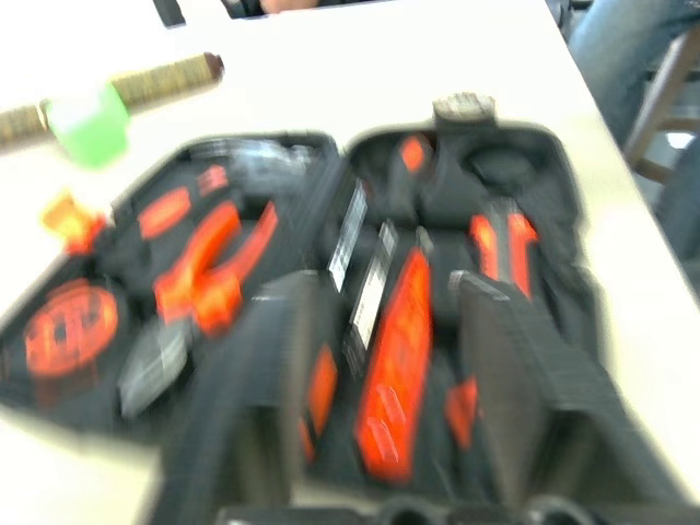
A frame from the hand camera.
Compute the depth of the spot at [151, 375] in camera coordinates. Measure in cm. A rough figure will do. 19 cm
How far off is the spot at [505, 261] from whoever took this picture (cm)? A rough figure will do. 21 cm
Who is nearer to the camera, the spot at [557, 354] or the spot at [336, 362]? the spot at [557, 354]
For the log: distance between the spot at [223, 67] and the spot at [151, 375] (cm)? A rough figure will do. 42 cm
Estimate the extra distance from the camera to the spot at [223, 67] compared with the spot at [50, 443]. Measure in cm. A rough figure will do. 30 cm
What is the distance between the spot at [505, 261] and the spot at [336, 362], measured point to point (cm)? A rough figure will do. 9 cm
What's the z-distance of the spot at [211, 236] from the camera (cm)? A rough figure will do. 25 cm
